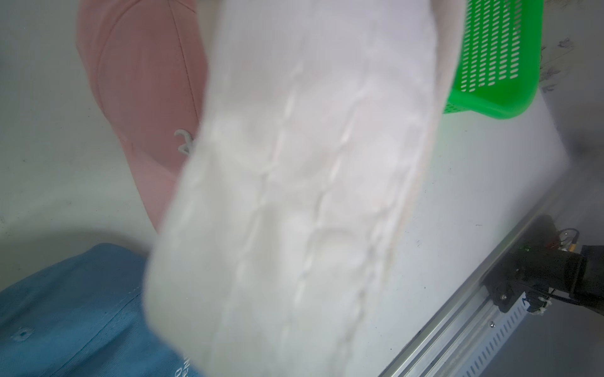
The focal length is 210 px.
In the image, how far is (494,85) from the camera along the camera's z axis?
1.018 ft

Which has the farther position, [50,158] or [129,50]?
[50,158]

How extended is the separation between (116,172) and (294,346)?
27.1 centimetres

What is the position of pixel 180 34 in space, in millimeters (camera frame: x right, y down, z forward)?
(-87, -104, 156)

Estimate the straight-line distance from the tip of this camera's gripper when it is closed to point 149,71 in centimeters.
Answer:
17.7

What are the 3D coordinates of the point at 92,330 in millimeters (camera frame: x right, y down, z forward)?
(-149, 98, 153)

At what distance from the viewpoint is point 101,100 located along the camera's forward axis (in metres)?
0.165

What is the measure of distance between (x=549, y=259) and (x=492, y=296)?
10.8 centimetres

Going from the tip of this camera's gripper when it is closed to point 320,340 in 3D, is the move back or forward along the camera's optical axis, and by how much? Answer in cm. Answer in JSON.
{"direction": "back", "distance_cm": 2.8}

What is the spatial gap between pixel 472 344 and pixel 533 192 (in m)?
0.300

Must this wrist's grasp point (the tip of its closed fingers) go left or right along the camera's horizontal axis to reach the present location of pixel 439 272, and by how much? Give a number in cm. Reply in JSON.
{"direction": "right", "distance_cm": 23.6}

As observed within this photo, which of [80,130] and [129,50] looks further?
[80,130]

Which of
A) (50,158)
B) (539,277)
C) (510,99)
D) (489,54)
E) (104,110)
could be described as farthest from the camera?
(539,277)

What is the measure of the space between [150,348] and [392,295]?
12.25 inches

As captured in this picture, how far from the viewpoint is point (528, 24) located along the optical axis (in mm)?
284

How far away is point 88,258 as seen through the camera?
0.191 meters

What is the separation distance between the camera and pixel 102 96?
162 millimetres

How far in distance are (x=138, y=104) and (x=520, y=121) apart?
0.613 meters

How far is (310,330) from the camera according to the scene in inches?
2.71

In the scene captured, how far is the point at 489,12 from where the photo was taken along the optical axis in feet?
1.066

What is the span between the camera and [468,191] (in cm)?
37.4

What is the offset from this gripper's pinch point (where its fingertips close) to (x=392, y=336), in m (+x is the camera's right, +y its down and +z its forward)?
(0.146, 0.169, 0.232)

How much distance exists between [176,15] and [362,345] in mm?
417

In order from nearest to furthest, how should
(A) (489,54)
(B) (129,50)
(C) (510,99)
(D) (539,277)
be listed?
(B) (129,50) → (C) (510,99) → (A) (489,54) → (D) (539,277)

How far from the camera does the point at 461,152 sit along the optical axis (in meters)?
0.371

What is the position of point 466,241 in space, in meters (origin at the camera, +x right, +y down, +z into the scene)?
(0.294, 0.091, 0.370)

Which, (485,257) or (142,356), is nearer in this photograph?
(142,356)
